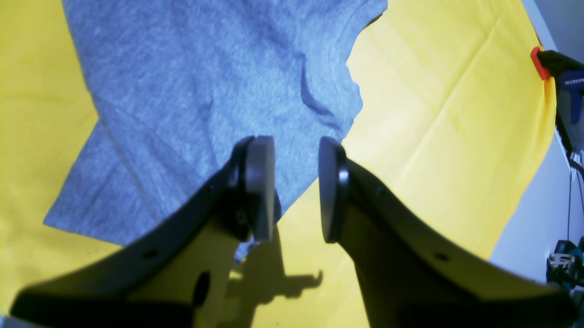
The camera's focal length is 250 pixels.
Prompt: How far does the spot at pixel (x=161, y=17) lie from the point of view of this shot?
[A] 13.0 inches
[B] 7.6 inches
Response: B

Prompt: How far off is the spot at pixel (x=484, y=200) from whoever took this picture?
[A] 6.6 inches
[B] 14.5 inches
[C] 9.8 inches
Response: B

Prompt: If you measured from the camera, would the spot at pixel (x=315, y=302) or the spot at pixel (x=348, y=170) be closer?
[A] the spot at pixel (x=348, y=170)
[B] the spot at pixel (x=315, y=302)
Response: A

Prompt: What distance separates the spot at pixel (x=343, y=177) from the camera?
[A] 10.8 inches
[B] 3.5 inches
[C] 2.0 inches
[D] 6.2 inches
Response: B

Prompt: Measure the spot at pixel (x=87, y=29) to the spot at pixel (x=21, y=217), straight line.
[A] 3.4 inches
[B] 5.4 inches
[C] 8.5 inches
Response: B

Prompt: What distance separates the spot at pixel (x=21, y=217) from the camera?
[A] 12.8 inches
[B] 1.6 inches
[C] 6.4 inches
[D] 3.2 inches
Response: C

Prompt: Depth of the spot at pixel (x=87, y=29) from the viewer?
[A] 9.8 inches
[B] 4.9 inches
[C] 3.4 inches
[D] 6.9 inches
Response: D

